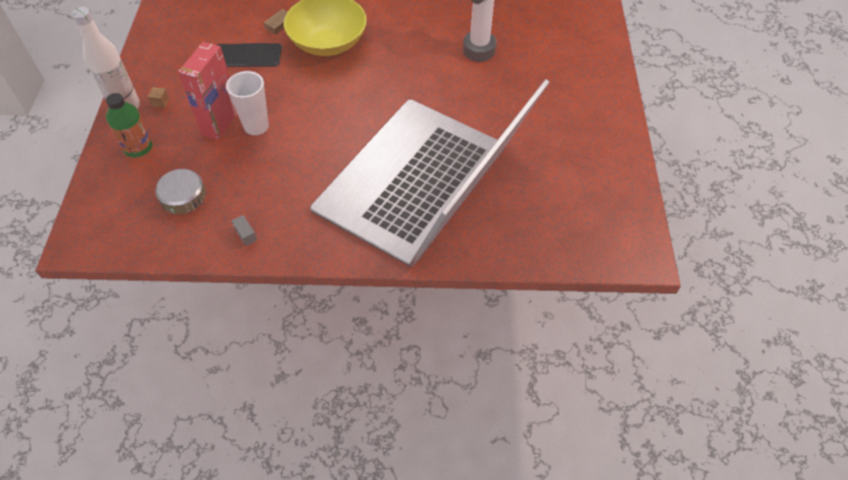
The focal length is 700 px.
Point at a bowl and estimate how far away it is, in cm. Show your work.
Pixel: (325, 25)
Endpoints: (285, 28), (364, 28)
Apparent size = 364 - 285 = 79 px
Physical size: about 17.2 cm
Distance = focal length * physical size / apparent size = 700 * 17.2 / 79 = 152.4 cm
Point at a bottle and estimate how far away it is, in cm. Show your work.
Pixel: (127, 126)
Endpoints: (111, 94), (142, 155)
Apparent size = sqrt((142 - 111)^2 + (155 - 94)^2) = 68 px
Physical size: about 13.2 cm
Distance = focal length * physical size / apparent size = 700 * 13.2 / 68 = 135.9 cm
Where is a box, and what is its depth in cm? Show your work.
Pixel: (208, 90)
Endpoints: (196, 49), (221, 134)
Apparent size = sqrt((221 - 196)^2 + (134 - 49)^2) = 89 px
Physical size: about 17.6 cm
Distance = focal length * physical size / apparent size = 700 * 17.6 / 89 = 138.4 cm
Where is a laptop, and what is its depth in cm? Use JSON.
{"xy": [411, 179], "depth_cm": 133.0}
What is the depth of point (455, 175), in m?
1.337
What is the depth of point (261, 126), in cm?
139.3
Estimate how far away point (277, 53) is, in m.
1.531
